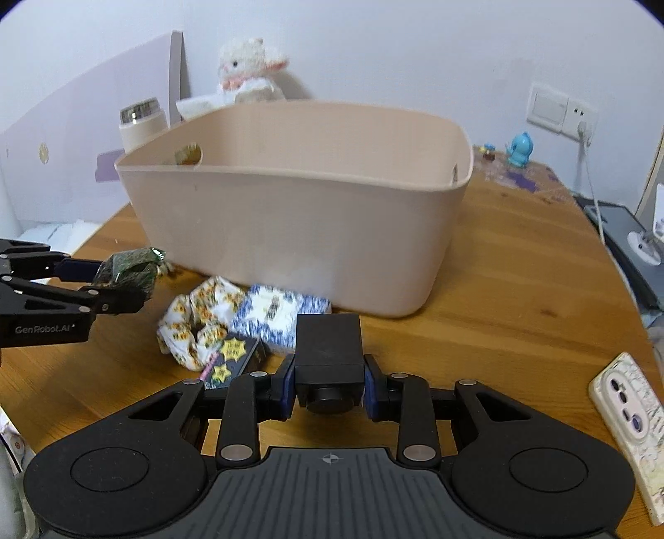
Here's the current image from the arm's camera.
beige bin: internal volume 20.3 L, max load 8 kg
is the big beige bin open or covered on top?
open on top
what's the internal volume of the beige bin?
20.3 L
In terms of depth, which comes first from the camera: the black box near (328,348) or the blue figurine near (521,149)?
The black box, it seems.
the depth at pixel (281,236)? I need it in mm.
Somewhere near 194 mm.
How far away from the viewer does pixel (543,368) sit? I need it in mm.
Around 200 mm.
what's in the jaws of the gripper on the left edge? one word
wrapper
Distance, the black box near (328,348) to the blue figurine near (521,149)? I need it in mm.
Close to 580 mm.
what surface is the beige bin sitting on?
a wooden tabletop
